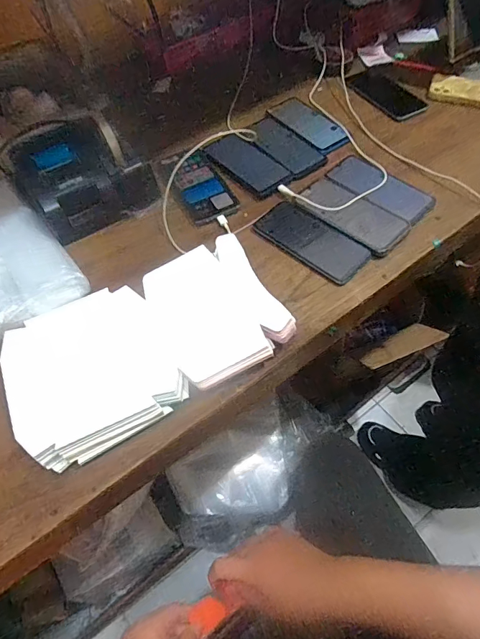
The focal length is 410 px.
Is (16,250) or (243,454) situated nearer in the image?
(16,250)

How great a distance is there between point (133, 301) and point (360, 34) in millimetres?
727

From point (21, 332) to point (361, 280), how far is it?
43.7 centimetres

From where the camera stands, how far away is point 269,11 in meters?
0.800

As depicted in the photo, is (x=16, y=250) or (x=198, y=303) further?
(x=16, y=250)

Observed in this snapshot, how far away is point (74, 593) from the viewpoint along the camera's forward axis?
30.96 inches

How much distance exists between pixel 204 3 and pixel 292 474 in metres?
0.959

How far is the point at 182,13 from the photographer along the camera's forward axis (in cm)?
78.8

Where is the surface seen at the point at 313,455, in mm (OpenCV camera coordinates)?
(161, 298, 888)

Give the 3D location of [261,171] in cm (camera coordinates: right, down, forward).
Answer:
(3.6, -24.0, 65.8)

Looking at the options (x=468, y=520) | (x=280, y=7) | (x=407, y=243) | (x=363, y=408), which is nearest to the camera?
(x=407, y=243)

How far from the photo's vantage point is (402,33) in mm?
872

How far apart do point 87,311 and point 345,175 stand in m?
0.439

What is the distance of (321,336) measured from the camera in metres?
0.966

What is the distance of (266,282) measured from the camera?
1.820 ft

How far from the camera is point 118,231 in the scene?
1.974 feet

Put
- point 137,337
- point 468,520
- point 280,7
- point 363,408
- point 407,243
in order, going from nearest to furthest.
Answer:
point 137,337, point 407,243, point 280,7, point 468,520, point 363,408

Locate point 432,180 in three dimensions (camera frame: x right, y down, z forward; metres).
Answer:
(0.303, -0.219, 0.639)

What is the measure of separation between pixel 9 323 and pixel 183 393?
0.234 meters

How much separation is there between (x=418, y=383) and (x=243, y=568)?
0.941m

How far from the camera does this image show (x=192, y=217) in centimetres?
61.2

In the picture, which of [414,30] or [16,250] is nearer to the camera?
[16,250]

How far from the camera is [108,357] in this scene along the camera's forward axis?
0.481 m
